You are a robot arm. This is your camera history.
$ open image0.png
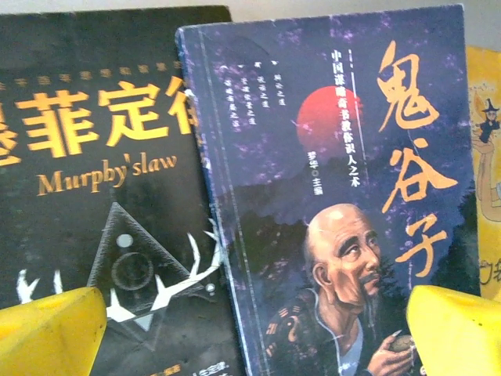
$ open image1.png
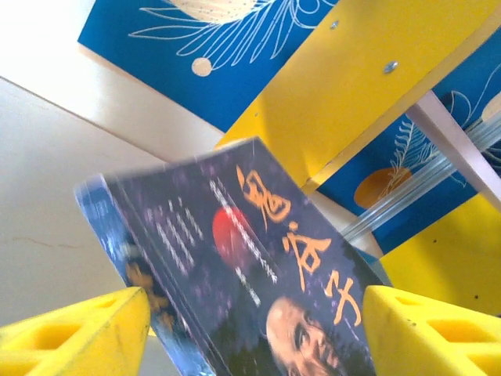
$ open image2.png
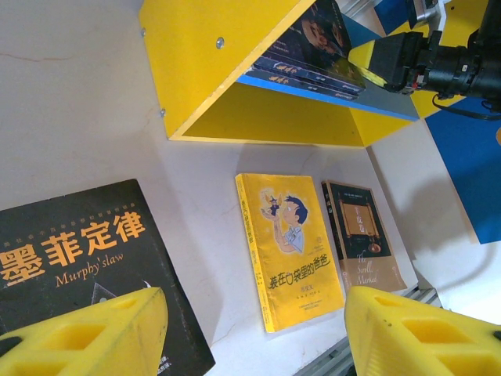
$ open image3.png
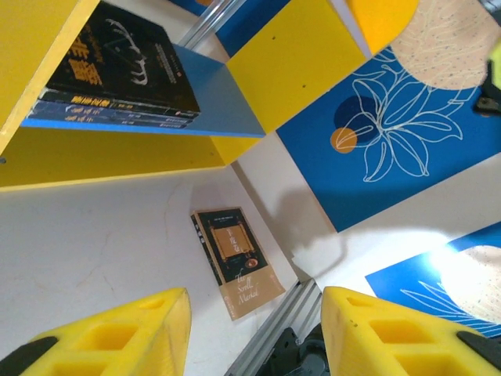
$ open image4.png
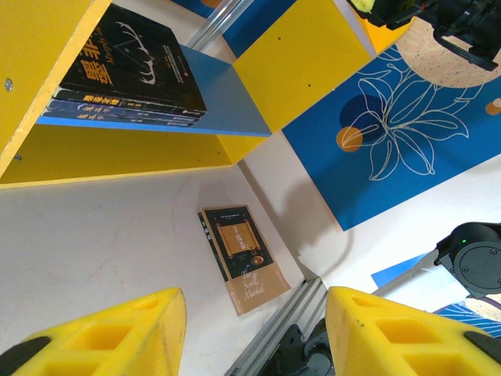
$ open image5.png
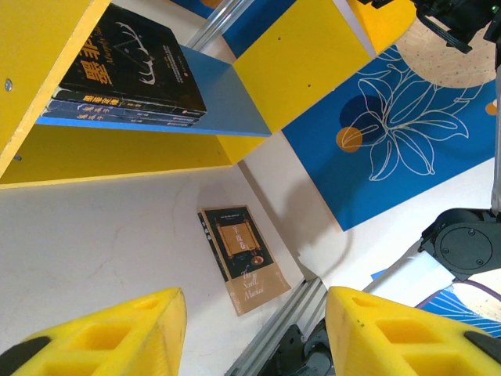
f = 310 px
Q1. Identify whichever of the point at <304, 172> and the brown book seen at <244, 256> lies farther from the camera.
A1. the point at <304, 172>

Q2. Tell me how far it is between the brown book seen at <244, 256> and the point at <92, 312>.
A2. about 301 mm

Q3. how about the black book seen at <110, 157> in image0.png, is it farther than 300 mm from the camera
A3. no

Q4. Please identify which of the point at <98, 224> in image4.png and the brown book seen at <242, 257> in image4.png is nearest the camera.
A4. the point at <98, 224> in image4.png

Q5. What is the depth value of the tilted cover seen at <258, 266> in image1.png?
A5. about 168 mm

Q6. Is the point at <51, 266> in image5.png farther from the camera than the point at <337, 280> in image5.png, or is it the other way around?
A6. the point at <337, 280> in image5.png

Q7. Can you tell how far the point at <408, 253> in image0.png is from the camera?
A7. about 167 mm

